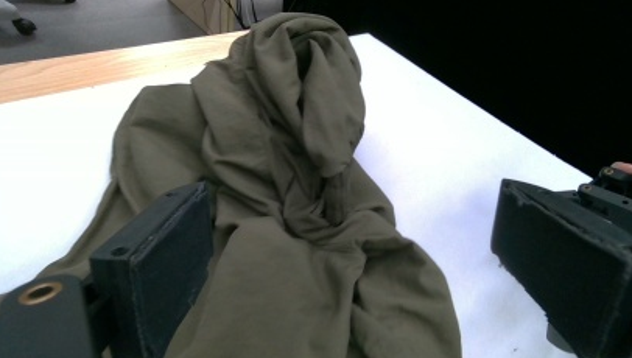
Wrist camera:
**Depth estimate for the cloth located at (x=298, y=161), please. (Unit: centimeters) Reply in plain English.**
It's roughly 22.9 cm from the lens.

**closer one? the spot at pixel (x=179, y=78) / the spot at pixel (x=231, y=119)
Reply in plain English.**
That would be the spot at pixel (x=231, y=119).

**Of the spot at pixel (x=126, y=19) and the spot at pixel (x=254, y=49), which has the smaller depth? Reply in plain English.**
Should be the spot at pixel (x=254, y=49).

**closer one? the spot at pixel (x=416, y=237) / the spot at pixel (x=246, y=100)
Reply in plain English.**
The spot at pixel (x=246, y=100), I think.

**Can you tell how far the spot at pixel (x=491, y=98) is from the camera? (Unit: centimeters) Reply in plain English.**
Approximately 113.2 cm.

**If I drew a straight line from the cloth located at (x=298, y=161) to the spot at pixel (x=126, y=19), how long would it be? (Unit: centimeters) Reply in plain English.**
Looks like 176.3 cm.

